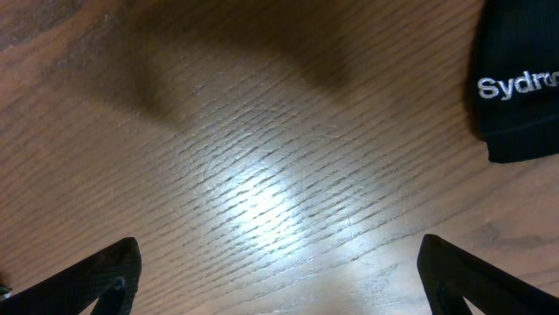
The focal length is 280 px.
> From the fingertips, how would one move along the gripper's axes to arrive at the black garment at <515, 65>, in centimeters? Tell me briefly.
It needs 9.9 cm right, 5.7 cm up and 5.1 cm forward.
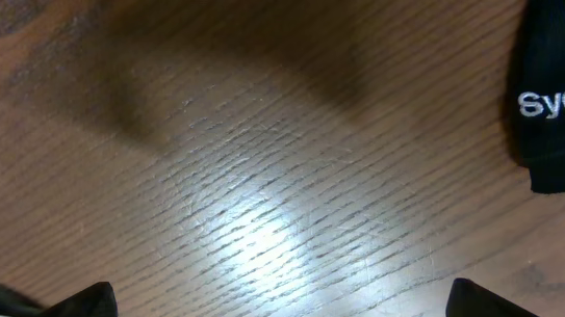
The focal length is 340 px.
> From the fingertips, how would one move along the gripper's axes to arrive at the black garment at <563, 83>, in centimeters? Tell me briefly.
It needs 10.0 cm right, 5.5 cm up and 5.1 cm forward.
